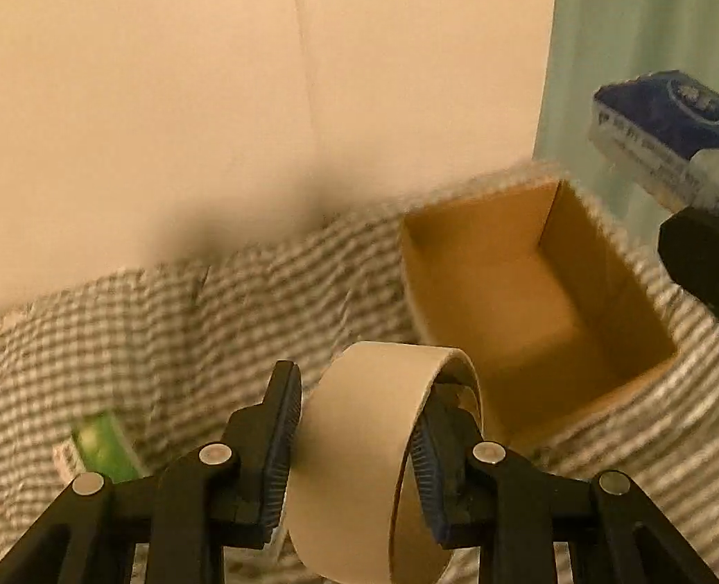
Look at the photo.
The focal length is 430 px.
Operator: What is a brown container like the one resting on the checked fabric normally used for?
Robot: It is normally used for storing or carrying things.
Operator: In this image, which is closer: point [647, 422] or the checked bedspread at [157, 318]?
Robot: Point [647, 422].
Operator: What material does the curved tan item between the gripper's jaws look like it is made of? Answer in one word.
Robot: Cardboard
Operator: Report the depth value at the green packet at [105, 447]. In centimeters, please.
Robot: 31.0 cm.
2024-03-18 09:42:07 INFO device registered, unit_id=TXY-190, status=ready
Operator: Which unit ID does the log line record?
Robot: The log line records the unit ID TXY-190.
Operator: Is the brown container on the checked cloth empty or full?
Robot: It looks empty
